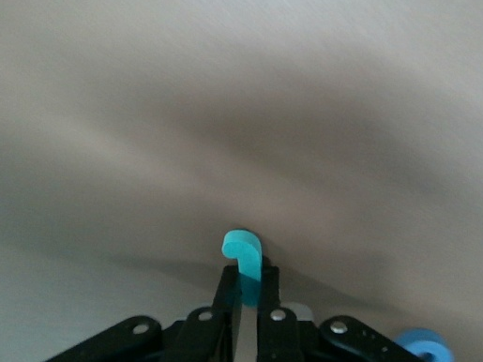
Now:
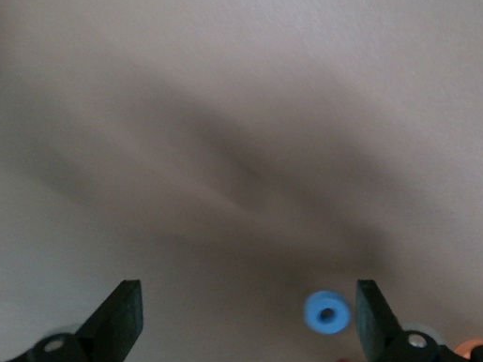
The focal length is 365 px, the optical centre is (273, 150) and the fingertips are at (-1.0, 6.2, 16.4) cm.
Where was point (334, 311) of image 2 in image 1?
[433, 356]
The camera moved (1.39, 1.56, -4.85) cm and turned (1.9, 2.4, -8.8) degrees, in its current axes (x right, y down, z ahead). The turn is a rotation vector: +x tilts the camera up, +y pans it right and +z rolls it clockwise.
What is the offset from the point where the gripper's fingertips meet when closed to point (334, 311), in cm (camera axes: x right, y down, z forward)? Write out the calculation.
Match in image 1: (433, 356)
Lens distortion: small
Without the rotation = (433, 356) rotated by (-1.9, -2.4, 8.8) degrees = (384, 390)
Parallax in y = 390 - 311 = 79 px
Pixels from centre = 390 - 150 = 240 px
Depth = (focal length · move down - pixels from centre · move ahead) / parallax = (365 · 1.56 - 240 · (-4.85)) / 79 = (569.4 - (-1164)) / 79 = 1733.4 / 79 = 21.9 cm
Right of the camera = (x - centre x) · depth / focal length = (334 - 273) · 21.9 / 365 = 3.7 cm
Down from the camera = (y - centre y) · depth / focal length = (311 - 150) · 21.9 / 365 = 9.7 cm
From the fingertips = (right, down, depth) - fingertips = (3.7, 9.7, 21.9) - (-1.0, 6.2, 16.4) = (4.7, 3.5, 5.5) cm
Would the fingertips close on that exact spot? no
